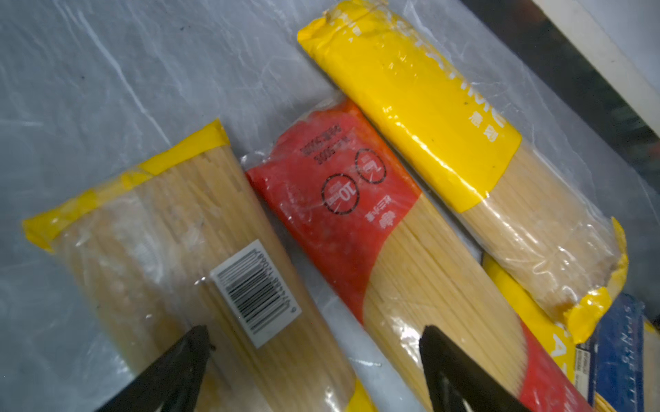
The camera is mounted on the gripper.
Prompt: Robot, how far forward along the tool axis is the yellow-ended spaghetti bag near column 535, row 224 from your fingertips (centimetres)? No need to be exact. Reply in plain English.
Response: The along-axis distance from the fingertips to the yellow-ended spaghetti bag near column 535, row 224 works out to 7 centimetres.

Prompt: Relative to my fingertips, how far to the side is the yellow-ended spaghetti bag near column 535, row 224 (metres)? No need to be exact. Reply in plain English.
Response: Laterally, the yellow-ended spaghetti bag near column 535, row 224 lies away from the gripper tips by 0.14 metres to the right.

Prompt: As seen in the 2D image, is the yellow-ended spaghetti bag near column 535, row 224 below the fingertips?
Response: No.

